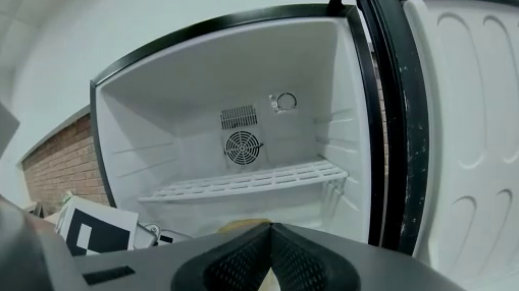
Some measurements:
Width of the fan grille located at (x=243, y=146) please.

0.083 metres

